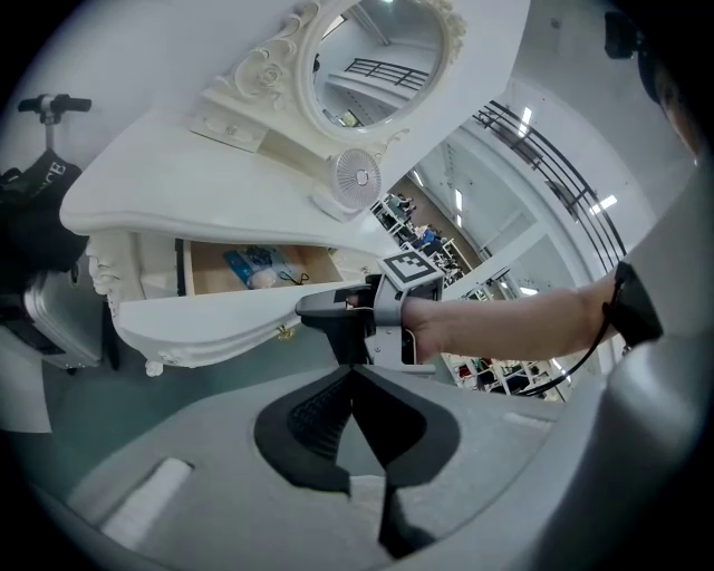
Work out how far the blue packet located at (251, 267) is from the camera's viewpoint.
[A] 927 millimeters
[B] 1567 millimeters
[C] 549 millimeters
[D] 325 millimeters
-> [D]
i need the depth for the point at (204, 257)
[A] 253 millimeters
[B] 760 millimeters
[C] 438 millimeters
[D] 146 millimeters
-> [A]
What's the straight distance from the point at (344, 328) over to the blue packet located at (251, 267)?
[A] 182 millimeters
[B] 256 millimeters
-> [B]
